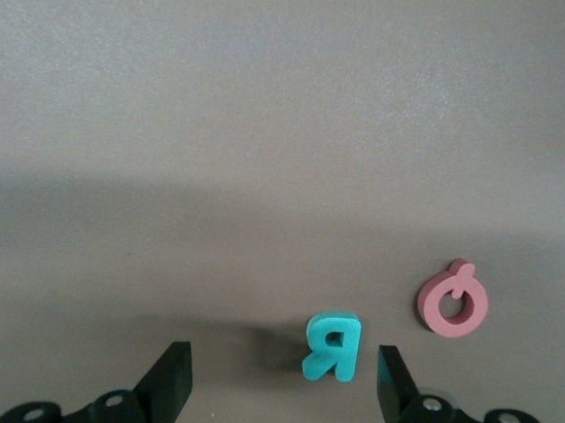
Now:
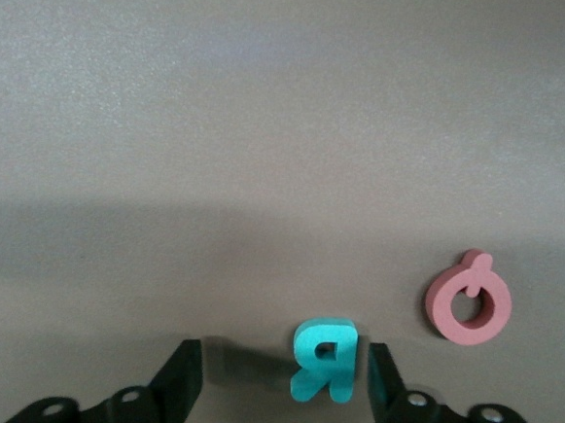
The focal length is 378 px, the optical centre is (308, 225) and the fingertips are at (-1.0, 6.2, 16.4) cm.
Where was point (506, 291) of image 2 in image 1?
[484, 294]
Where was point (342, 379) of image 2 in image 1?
[347, 363]
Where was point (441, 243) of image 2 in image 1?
[433, 253]
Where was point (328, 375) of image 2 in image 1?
[335, 359]
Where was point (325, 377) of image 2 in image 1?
[332, 361]
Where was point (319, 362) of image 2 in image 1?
[328, 348]
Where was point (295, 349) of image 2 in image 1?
[308, 337]
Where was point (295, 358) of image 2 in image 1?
[308, 344]
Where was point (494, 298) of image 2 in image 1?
[474, 299]
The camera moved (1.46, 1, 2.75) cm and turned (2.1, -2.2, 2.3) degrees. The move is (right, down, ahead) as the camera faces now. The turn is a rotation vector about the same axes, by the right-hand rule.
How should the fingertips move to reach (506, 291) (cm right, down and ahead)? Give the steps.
Same point in image 1: (484, 294)
Lens distortion: small
With the camera's turn undone = (484, 294) rotated by (-2.1, 2.2, -2.3) degrees = (506, 302)
Parallax in y = 302 - 291 = 11 px
Pixels from centre = 302 - 225 = 77 px
Depth = (focal length · move down - pixels from centre · move ahead) / parallax = (378 · 1 - 77 · 2.75) / 11 = (378 - 211.75) / 11 = 166.25 / 11 = 15.1 cm
Right of the camera = (x - centre x) · depth / focal length = (506 - 308) · 15.1 / 378 = 7.9 cm
Down from the camera = (y - centre y) · depth / focal length = (291 - 225) · 15.1 / 378 = 2.6 cm
Offset = (right, down, depth) - fingertips = (7.9, 2.6, 15.1) - (-1.0, 6.2, 16.4) = (8.9, -3.6, -1.3) cm
Between the fingers? no
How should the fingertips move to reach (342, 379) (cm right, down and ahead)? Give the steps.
Same point in image 1: (347, 363)
Lens distortion: small
With the camera's turn undone = (347, 363) rotated by (-2.1, 2.2, -2.3) degrees = (368, 378)
Parallax in x = 368 - 342 = 26 px
Pixels from centre = 368 - 308 = 60 px
Depth = (focal length · move right - pixels from centre · move ahead) / parallax = (378 · 1.46 - 60 · 2.75) / 26 = (551.88 - 165) / 26 = 386.88 / 26 = 14.9 cm
Right of the camera = (x - centre x) · depth / focal length = (342 - 308) · 14.9 / 378 = 1.3 cm
Down from the camera = (y - centre y) · depth / focal length = (379 - 225) · 14.9 / 378 = 6.1 cm
Offset = (right, down, depth) - fingertips = (1.3, 6.1, 14.9) - (-1.0, 6.2, 16.4) = (2.3, -0.1, -1.5) cm
Between the fingers? maybe
